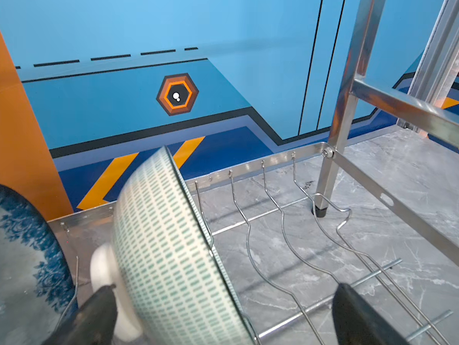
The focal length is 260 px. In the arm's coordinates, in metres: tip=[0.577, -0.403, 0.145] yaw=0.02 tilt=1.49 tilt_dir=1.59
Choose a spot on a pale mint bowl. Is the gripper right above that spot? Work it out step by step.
Pale mint bowl: pixel (177, 264)
Going straight down, the gripper lands at: (226, 311)
Error right in the image ≈ -0.020 m
Error up in the image ≈ 0.009 m
Image right, in the arm's axes = (cos(yaw), sin(yaw)) = (cos(0.02), sin(0.02)) = (1.000, 0.020)
Image up, in the arm's axes = (-sin(yaw), cos(yaw)) = (-0.020, 1.000)
Move = error right × image right + error up × image up = -0.020 × (1.000, 0.020) + 0.009 × (-0.020, 1.000) = (-0.020, 0.009) m
Target = tip + move = (0.577, -0.403) + (-0.020, 0.009) = (0.557, -0.394) m
Length of the move = √((-0.020)² + 0.009²) = 0.022 m
Lined up (within 0.02 m)? 0.022 ≥ 0.02, so no
